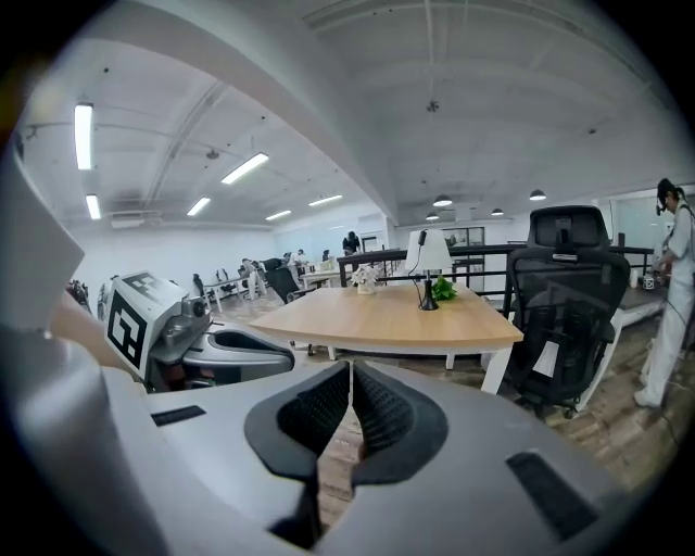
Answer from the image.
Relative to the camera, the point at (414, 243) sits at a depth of 28.9 in.
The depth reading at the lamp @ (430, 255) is 26.4 in.
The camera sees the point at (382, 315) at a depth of 31.4 in.
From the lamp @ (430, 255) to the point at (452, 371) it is 49.9 in.
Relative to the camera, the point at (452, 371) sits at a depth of 49.7 in.
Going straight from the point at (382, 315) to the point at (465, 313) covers 15.5 in.
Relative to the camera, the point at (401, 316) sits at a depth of 29.5 in.
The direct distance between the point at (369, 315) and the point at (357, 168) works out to 86.0 in.
